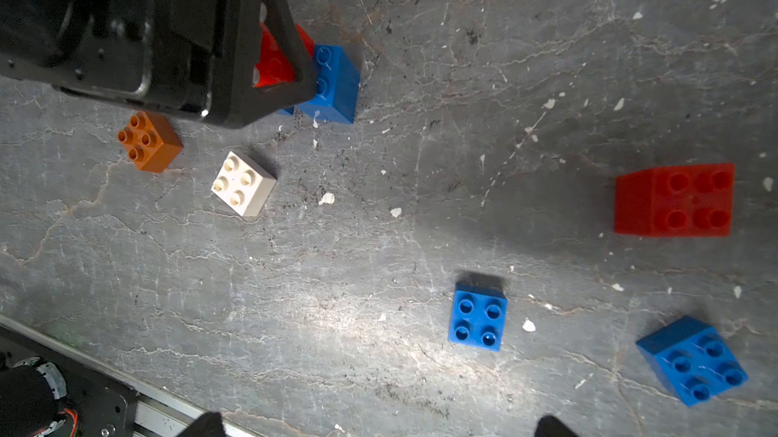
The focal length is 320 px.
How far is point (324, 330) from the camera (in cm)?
24.0
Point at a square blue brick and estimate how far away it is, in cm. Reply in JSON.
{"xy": [480, 305], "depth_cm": 19.4}
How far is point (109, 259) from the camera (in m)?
0.282
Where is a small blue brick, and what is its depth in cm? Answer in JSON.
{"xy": [694, 362], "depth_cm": 17.1}
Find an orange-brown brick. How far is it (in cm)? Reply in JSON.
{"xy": [149, 140], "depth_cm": 23.4}
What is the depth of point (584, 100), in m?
0.190
